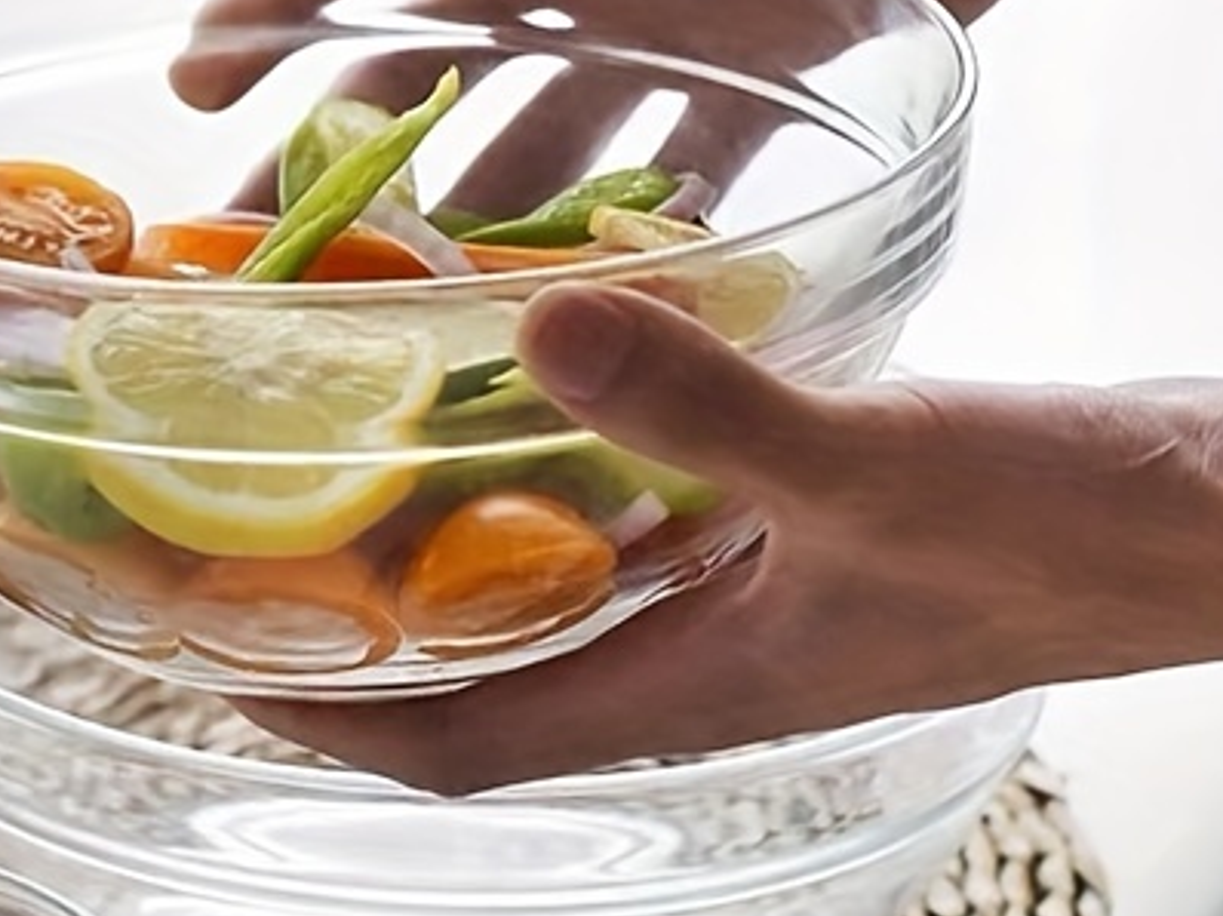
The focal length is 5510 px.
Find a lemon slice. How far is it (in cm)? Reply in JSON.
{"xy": [253, 422], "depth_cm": 89.6}
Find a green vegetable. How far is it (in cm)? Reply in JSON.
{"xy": [345, 189], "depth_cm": 95.3}
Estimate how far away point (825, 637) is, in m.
0.94
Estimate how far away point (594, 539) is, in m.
0.94
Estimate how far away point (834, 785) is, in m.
1.05
